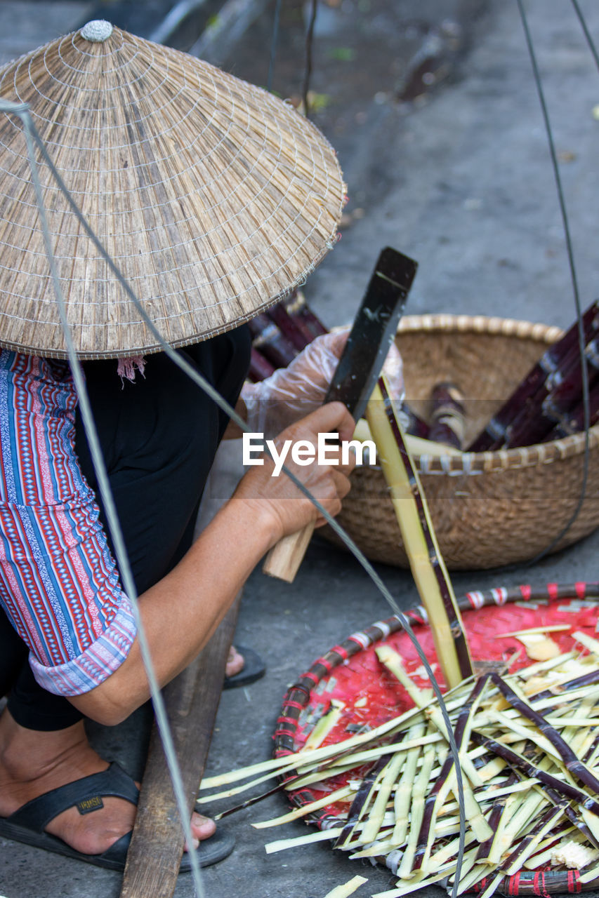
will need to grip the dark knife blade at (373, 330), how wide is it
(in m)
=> 0.04
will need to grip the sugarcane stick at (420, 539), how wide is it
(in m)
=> 0.03
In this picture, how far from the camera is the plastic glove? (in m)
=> 1.51
